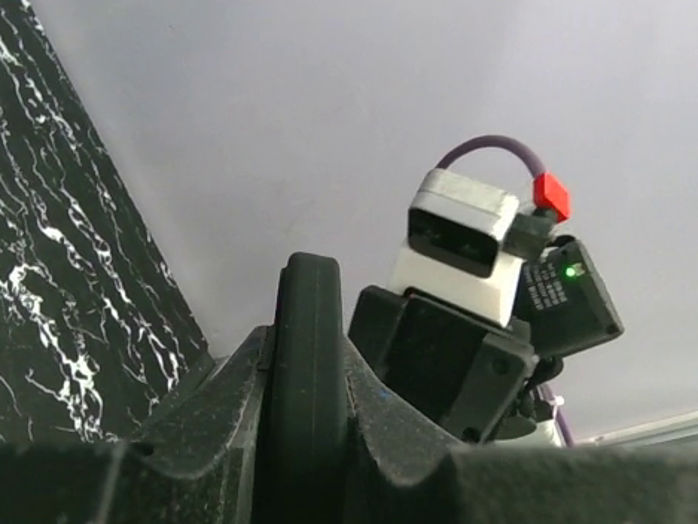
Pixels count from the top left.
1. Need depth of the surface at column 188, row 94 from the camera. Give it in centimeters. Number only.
75.6
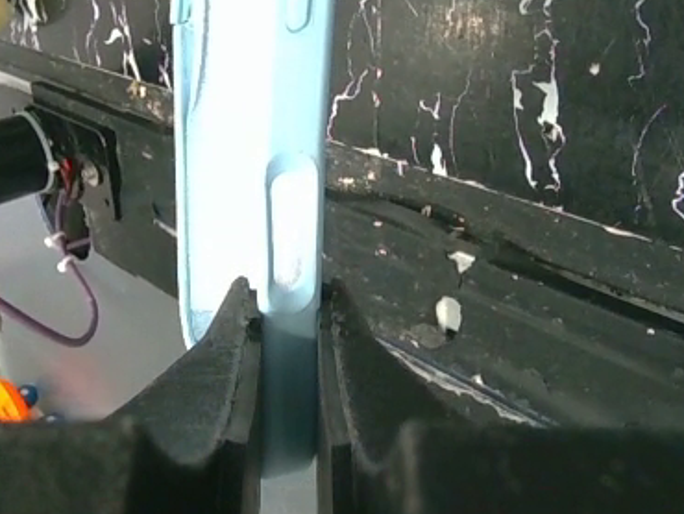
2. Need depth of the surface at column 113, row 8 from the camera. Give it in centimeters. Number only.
42.4
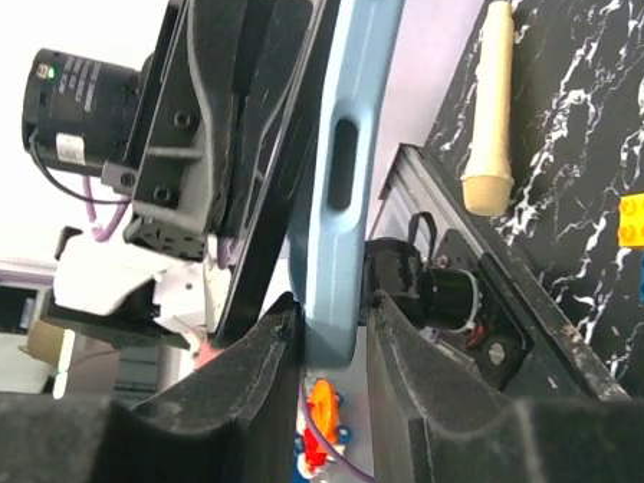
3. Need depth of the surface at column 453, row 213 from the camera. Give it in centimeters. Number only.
66.3
